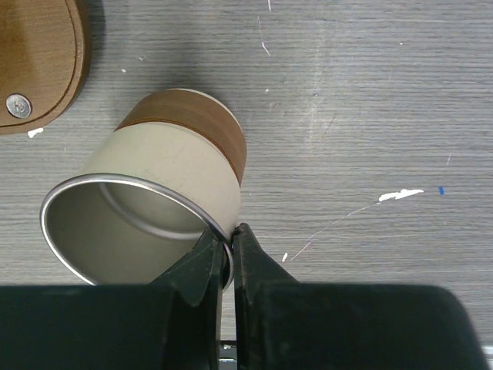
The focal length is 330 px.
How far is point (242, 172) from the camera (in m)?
0.157
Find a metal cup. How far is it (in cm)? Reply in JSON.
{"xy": [128, 213], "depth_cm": 16.3}
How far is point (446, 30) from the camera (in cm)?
17.4
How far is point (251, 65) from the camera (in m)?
0.182
